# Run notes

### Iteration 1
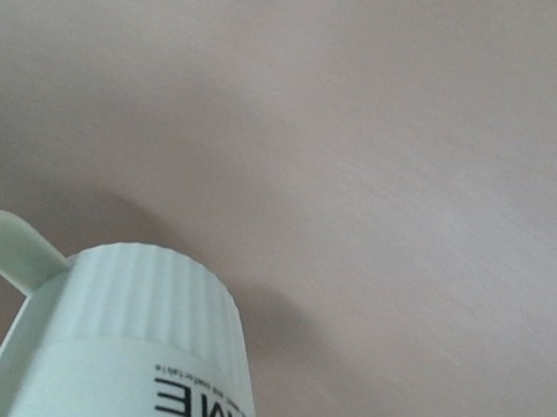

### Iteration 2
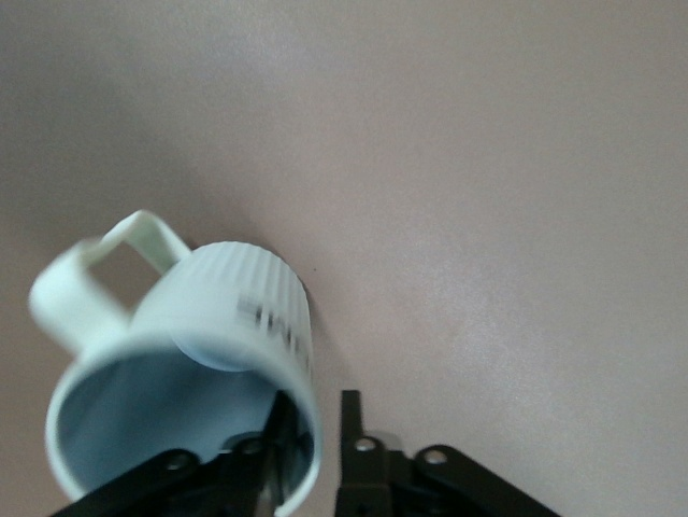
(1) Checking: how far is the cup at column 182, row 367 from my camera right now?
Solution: Close to 7.7in.
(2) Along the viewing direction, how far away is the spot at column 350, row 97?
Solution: Roughly 8.7in from the viewpoint.
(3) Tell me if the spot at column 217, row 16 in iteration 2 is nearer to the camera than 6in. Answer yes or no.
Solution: no
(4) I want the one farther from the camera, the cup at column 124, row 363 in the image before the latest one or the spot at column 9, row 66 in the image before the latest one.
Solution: The spot at column 9, row 66 in the image before the latest one, I'd say.
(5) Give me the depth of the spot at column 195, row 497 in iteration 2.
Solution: The depth is 4.1in.
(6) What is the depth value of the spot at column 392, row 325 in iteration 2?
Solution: Its depth is about 9.3in.
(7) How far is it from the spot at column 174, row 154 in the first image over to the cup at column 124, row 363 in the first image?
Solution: 5.1in
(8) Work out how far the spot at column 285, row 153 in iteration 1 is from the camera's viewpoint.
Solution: The spot at column 285, row 153 in iteration 1 sits about 9.7in away.
